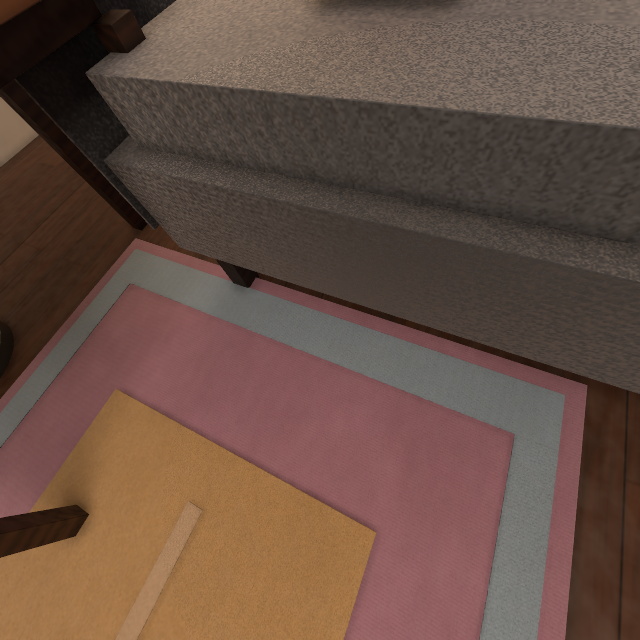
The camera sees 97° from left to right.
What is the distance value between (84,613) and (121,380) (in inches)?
23.04

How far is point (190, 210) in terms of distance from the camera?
0.670 m

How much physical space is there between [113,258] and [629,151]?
1.551 metres

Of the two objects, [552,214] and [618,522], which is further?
[618,522]

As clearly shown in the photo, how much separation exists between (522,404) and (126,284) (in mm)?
1419

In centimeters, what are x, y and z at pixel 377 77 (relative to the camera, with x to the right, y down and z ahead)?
(7.7, -32.7, 38.1)

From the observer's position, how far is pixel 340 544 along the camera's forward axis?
68.1 cm

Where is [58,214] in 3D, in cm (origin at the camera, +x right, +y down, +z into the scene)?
(-131.7, -53.2, 142.6)

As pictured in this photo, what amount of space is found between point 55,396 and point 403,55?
132.8 centimetres

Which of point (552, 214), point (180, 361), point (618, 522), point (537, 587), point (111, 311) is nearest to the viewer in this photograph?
point (552, 214)

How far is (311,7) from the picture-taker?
505 millimetres

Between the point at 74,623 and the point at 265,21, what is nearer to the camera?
the point at 265,21

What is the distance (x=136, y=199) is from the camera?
0.734 metres

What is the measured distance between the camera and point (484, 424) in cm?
75.6

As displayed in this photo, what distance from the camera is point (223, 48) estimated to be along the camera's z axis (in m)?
0.482

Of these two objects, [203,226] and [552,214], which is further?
[203,226]

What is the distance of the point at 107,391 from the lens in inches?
37.32

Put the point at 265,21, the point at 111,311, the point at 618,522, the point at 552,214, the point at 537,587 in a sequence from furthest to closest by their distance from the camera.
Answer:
the point at 111,311 → the point at 618,522 → the point at 537,587 → the point at 265,21 → the point at 552,214

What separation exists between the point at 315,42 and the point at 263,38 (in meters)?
0.101

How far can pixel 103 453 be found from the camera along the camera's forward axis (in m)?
0.851

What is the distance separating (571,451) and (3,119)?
3039 mm

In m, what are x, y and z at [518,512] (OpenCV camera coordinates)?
(0.466, 0.452, 0.664)

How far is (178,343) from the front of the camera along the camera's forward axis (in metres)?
0.990
